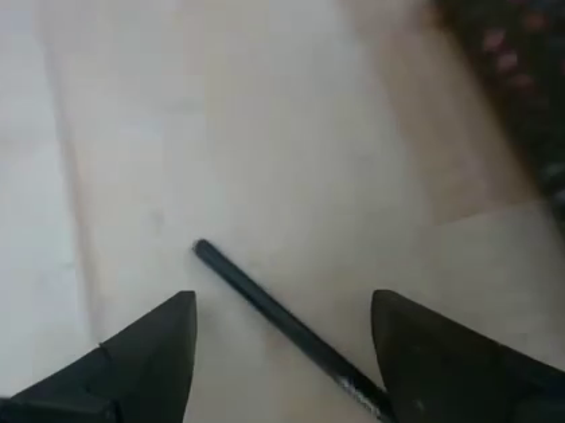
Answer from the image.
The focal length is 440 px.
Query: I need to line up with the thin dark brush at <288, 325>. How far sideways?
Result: Something like 0.1 centimetres to the left.
